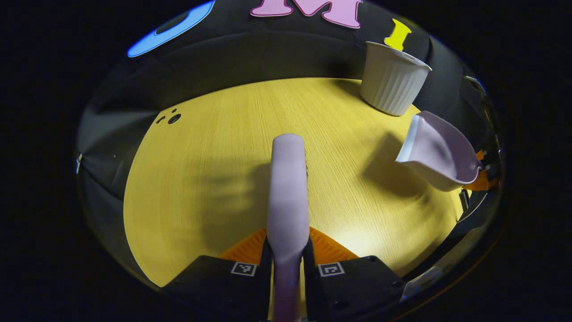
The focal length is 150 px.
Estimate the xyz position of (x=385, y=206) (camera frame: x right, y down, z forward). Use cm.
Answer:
(16.9, 7.9, 19.0)

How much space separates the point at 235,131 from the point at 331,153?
20.4cm

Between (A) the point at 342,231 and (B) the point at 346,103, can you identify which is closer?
(A) the point at 342,231

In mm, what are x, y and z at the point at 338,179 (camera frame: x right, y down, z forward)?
(85, 26, 221)

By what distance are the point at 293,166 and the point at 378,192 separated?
0.175 metres

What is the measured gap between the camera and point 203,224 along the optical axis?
18.1 cm

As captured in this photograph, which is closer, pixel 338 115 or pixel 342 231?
pixel 342 231

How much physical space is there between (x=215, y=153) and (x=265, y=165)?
0.108 meters

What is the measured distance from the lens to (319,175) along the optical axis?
226 mm

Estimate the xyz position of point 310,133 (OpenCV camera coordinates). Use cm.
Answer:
(4.9, -7.2, 27.8)

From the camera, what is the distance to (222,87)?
1.262 ft

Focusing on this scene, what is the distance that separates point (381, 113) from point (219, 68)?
0.511 metres

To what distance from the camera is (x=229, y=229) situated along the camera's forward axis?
0.179 meters

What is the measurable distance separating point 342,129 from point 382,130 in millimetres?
117

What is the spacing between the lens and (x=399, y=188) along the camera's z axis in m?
0.204

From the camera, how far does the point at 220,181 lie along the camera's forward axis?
0.222 meters

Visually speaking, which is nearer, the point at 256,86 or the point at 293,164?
the point at 293,164

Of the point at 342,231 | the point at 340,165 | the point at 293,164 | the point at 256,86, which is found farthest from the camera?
the point at 256,86

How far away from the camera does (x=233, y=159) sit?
24.6 centimetres

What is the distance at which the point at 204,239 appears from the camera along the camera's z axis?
168 mm

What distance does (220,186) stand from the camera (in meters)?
0.218

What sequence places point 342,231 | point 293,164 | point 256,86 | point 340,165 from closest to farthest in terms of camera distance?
point 293,164, point 342,231, point 340,165, point 256,86

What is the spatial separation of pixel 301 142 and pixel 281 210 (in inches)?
3.26
